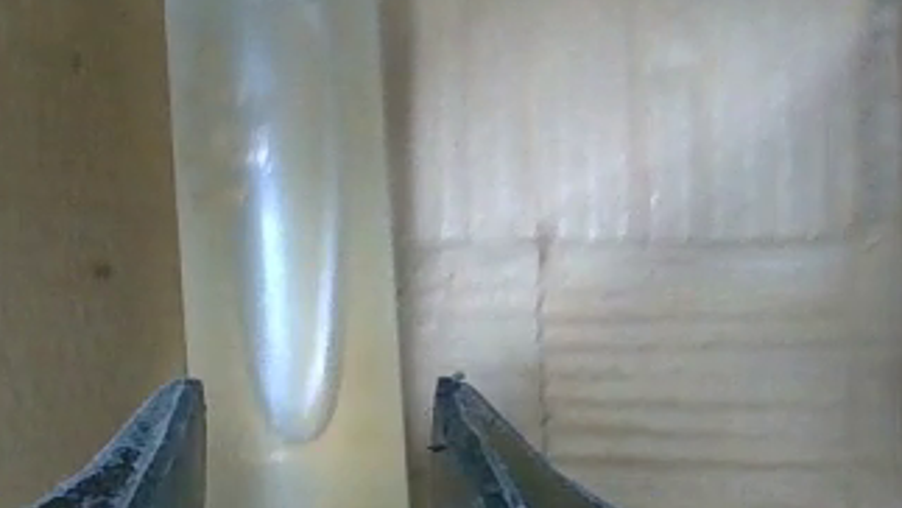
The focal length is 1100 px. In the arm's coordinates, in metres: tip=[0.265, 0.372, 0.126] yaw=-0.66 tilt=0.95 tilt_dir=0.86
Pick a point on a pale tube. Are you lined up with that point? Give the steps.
Pale tube: at (286, 224)
Going straight down, the gripper lands at: (297, 391)
Offset right in the image: about -0.002 m
Offset up in the image: about 0.032 m
Image right, in the arm's axes = (cos(yaw), sin(yaw)) = (cos(-0.66), sin(-0.66)) = (0.790, -0.613)
Image up, in the arm's axes = (-sin(yaw), cos(yaw)) = (0.613, 0.790)
Move = offset right * image right + offset up * image up = -0.002 * (0.790, -0.613) + 0.032 * (0.613, 0.790) = (0.018, 0.027) m
Target = tip + move = (0.265, 0.372) + (0.018, 0.027) = (0.283, 0.399) m
Length of the move = sqrt(0.018^2 + 0.027^2) = 0.032 m
Lined up (within 0.02 m)? 0.032 >= 0.02, so no
